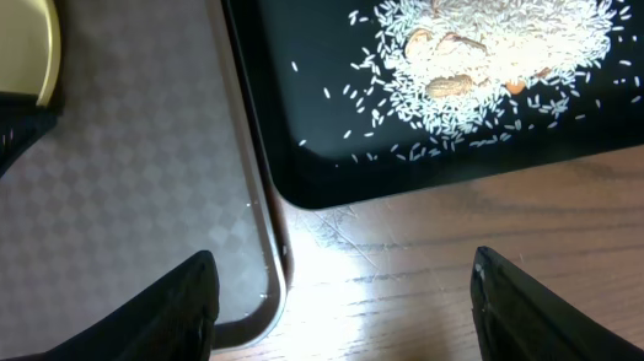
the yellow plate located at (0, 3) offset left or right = left by 22.8 cm
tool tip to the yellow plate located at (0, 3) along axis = 20.6 cm
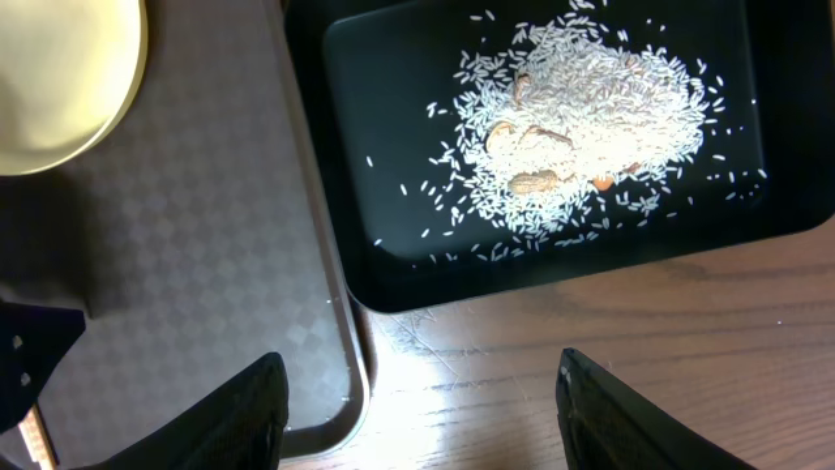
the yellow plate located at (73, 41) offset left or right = left by 21.7 cm
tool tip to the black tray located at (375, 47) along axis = 21.0 cm
